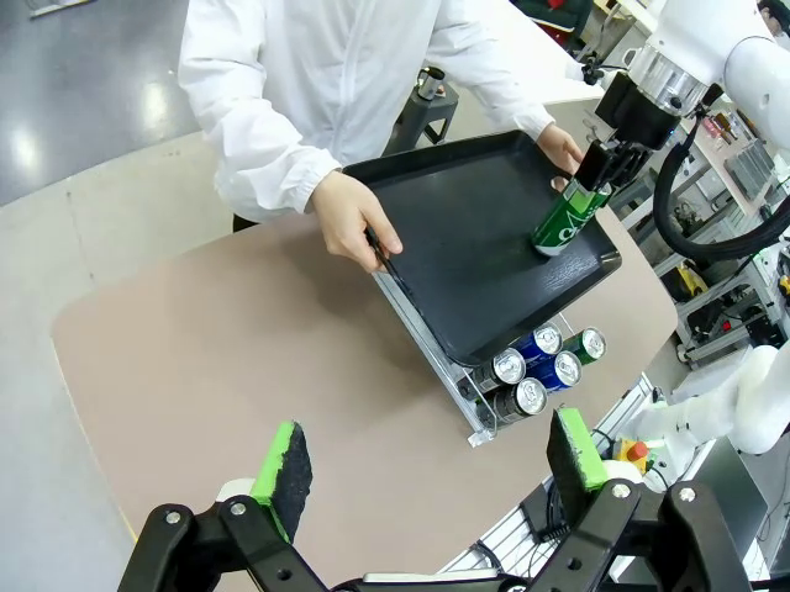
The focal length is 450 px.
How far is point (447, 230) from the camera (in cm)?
59.8
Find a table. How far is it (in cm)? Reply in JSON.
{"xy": [222, 357], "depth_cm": 58.8}
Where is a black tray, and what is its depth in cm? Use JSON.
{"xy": [470, 247], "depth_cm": 59.6}
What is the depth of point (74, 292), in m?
1.31
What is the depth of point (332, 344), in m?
0.65
